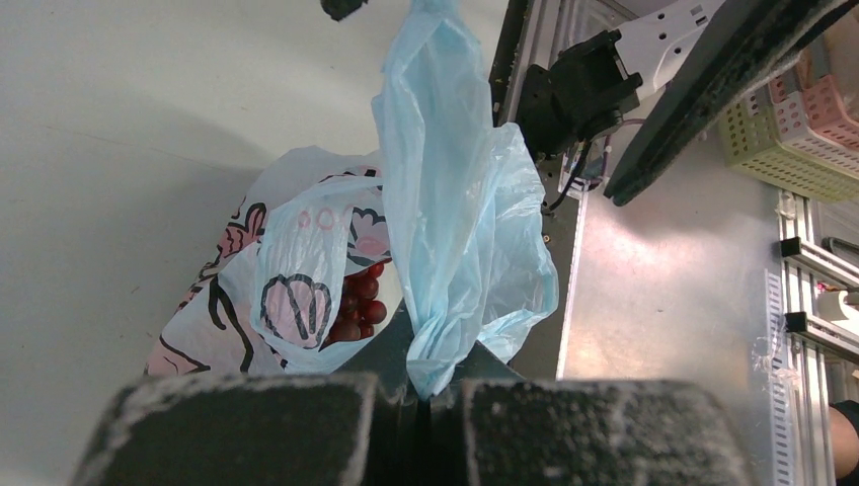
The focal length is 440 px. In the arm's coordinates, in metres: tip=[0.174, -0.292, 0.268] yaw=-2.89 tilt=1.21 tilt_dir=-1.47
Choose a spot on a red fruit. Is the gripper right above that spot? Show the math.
Red fruit: at (365, 286)
Where the gripper would land: (323, 350)
Gap right in the picture ≈ 0.017 m
Gap up in the picture ≈ 0.043 m
Picture right, in the arm's axes = (cos(yaw), sin(yaw)) = (cos(-2.89), sin(-2.89)) = (-0.969, -0.249)
Picture up, in the arm's axes = (-sin(yaw), cos(yaw)) = (0.249, -0.969)
Move = gap right · picture right + gap up · picture up = 0.017 · (-0.969, -0.249) + 0.043 · (0.249, -0.969) = (-0.006, -0.046) m
Goal = tip + move = (0.174, -0.292) + (-0.006, -0.046) = (0.168, -0.338) m
Distance to move = √((-0.006)² + (-0.046)²) = 0.046 m
Lined up (within 0.02 m)? 0.046 ≥ 0.02, so no
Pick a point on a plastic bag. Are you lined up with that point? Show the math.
Plastic bag: at (463, 194)
Where the gripper would land: (323, 350)
Gap right in the picture ≈ -0.017 m (measured in the arm's xy plane; from this camera angle, the point appears right of the landing spot)
Gap up in the picture ≈ 0.009 m
Picture right, in the arm's axes = (cos(yaw), sin(yaw)) = (cos(-2.89), sin(-2.89)) = (-0.969, -0.249)
Picture up, in the arm's axes = (-sin(yaw), cos(yaw)) = (0.249, -0.969)
Move = gap right · picture right + gap up · picture up = -0.017 · (-0.969, -0.249) + 0.009 · (0.249, -0.969) = (0.019, -0.004) m
Goal = tip + move = (0.174, -0.292) + (0.019, -0.004) = (0.193, -0.296) m
Distance to move = √(0.019² + (-0.004)²) = 0.019 m
Lined up (within 0.02 m)? 0.019 < 0.02, so yes
